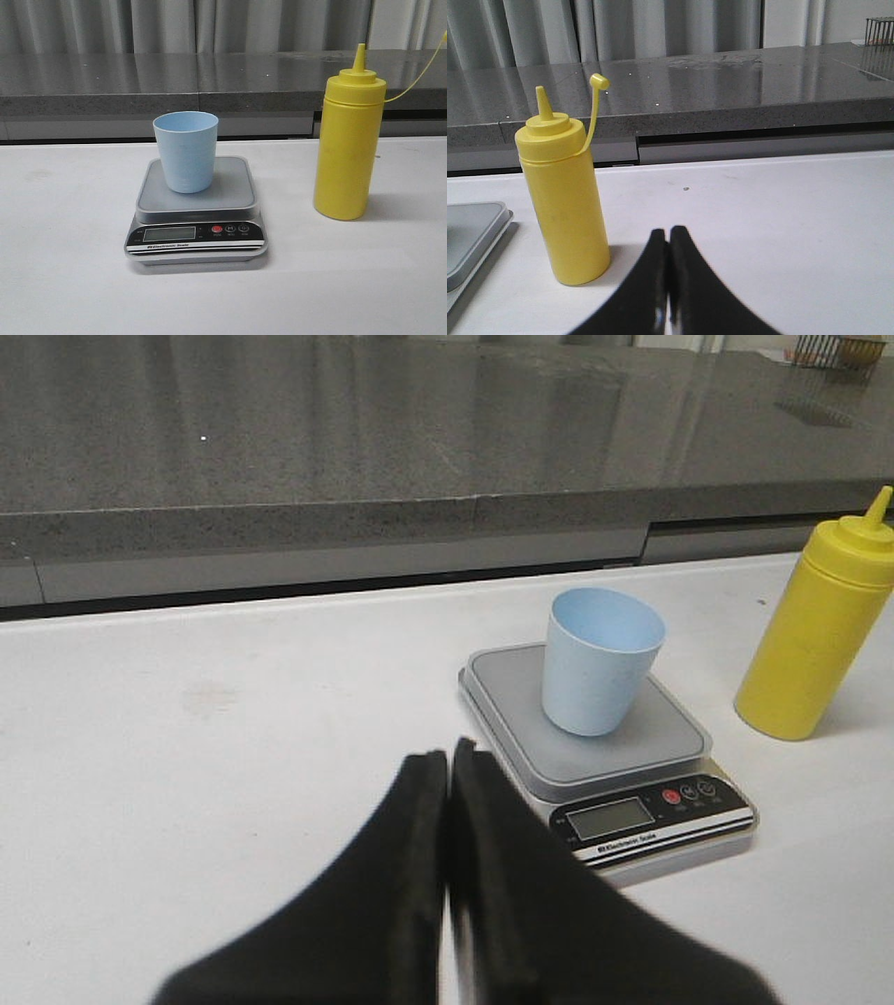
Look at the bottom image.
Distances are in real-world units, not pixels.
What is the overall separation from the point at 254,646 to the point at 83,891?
0.781 feet

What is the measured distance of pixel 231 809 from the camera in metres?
0.44

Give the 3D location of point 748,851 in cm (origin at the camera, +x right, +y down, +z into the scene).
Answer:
(19.6, 13.9, 45.2)

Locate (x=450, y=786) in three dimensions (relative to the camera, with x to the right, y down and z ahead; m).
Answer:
(0.000, 0.026, 0.120)

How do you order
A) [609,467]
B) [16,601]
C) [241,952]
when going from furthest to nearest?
1. [609,467]
2. [16,601]
3. [241,952]

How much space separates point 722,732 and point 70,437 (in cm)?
63.8

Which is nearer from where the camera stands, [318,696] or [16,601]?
[318,696]

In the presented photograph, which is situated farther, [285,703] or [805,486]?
[805,486]

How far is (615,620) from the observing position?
47.1cm

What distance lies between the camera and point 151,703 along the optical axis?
508 millimetres

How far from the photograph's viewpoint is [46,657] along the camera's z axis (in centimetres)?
53.7

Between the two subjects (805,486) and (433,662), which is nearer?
(433,662)

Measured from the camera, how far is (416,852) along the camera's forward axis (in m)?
0.09

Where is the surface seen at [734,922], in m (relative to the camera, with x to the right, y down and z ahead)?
(0.168, 0.167, 0.406)

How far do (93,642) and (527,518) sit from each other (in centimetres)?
39.9

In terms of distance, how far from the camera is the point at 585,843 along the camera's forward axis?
0.42m

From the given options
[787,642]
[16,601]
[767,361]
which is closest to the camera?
[787,642]

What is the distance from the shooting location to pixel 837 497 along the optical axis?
2.608 feet

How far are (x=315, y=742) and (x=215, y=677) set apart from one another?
107mm

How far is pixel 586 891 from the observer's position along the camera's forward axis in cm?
7.5

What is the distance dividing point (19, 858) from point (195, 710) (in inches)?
5.76

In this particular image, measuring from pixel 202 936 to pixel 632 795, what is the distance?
0.27m

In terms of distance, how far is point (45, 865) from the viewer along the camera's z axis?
1.279 feet
